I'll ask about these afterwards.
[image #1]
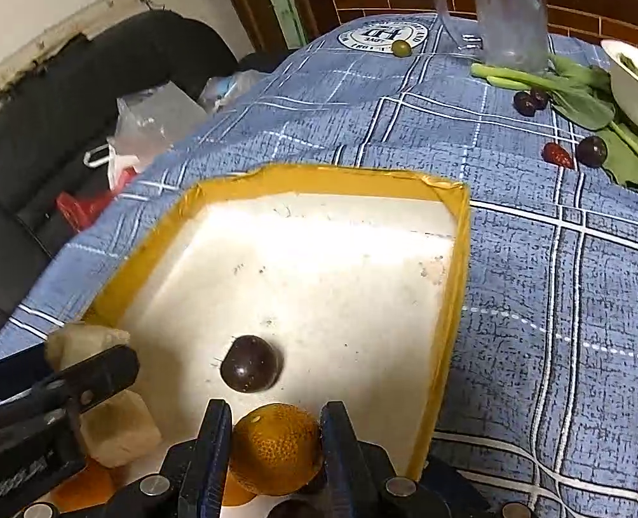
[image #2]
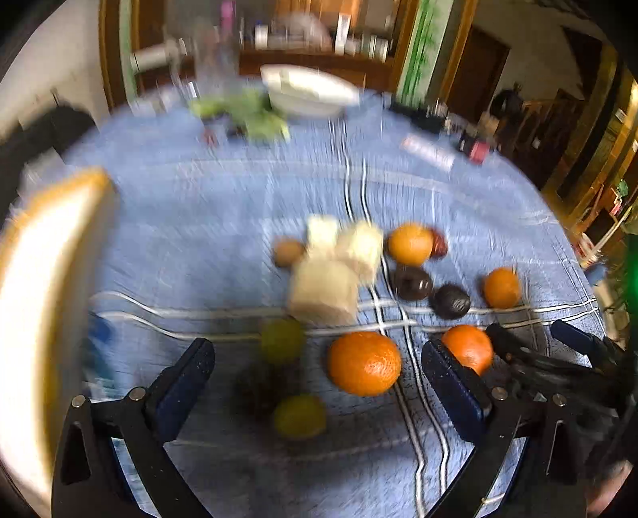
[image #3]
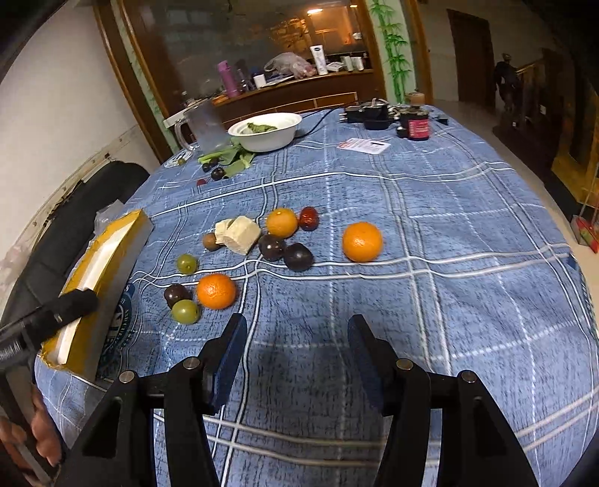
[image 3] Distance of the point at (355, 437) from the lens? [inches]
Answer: 4.2 in
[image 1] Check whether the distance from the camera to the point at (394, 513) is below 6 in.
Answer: Yes
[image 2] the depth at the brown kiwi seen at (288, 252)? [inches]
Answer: 6.0 in
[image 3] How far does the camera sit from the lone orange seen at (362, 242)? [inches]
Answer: 7.2 in
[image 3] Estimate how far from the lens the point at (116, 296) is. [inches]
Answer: 9.8 in
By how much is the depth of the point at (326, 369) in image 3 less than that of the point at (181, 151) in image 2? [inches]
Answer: 3.4 in
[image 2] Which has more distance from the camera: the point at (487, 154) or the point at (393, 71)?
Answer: The point at (393, 71)
